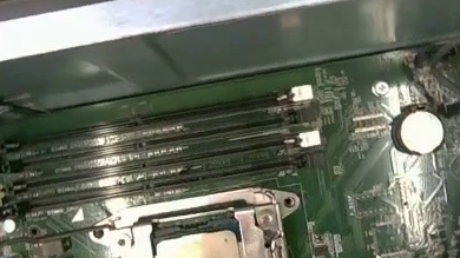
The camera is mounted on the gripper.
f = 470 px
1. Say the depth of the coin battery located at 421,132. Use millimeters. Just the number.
218
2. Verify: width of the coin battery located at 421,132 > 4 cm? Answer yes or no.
No
